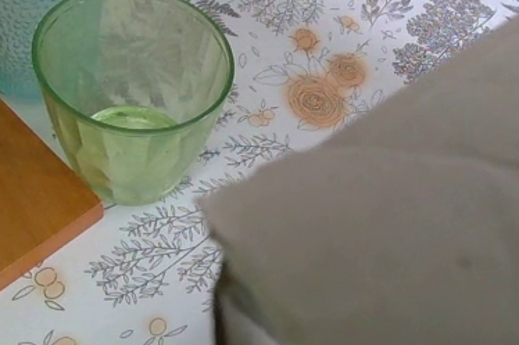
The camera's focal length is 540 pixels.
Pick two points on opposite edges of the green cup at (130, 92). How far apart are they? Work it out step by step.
True size ≈ 8.2 cm
Edges: (48, 117), (233, 62)
Size in pixels = √((233 - 48)² + (117 - 62)²) = 193 px
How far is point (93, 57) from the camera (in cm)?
26.9
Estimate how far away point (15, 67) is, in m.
0.267
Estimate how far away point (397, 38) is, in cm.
43.9
